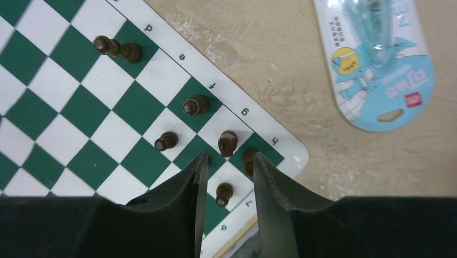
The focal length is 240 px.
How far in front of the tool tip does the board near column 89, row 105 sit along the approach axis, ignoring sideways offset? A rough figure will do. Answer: ~3 in
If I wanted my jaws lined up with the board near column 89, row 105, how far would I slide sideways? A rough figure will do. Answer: Left 5 in
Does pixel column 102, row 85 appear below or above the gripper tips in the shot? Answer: Above
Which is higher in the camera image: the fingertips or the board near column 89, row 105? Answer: The board near column 89, row 105
